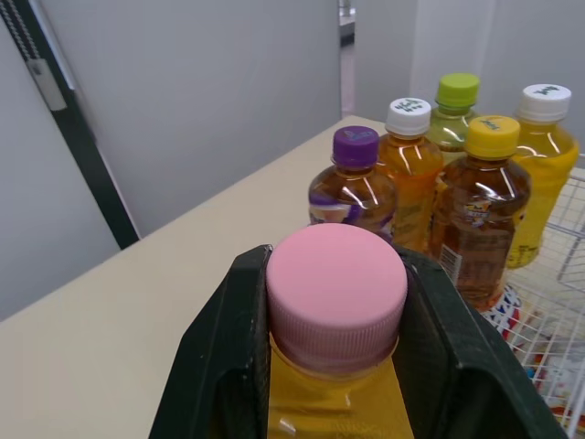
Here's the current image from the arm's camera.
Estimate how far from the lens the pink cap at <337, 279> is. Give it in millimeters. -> about 77 millimeters
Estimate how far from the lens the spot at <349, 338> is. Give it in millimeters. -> about 70 millimeters
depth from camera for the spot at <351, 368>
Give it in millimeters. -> about 75 millimeters
